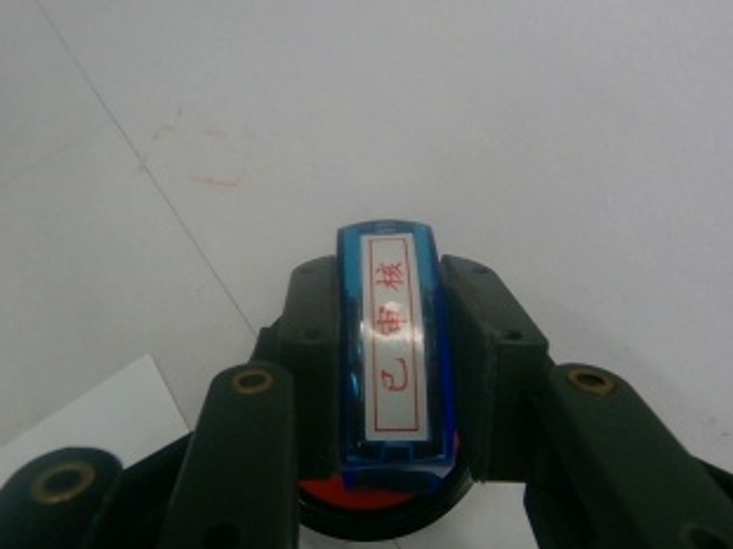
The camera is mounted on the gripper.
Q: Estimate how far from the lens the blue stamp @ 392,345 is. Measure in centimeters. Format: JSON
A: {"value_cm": 8.6}
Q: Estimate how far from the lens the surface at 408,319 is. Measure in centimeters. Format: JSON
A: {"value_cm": 8.8}
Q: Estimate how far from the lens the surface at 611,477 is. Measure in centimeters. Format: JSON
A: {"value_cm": 5.6}
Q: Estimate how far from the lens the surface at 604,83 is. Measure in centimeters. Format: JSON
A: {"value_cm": 19.5}
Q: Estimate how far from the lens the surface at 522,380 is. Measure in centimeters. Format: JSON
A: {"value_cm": 7.6}
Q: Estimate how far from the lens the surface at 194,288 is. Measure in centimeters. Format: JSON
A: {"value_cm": 16.9}
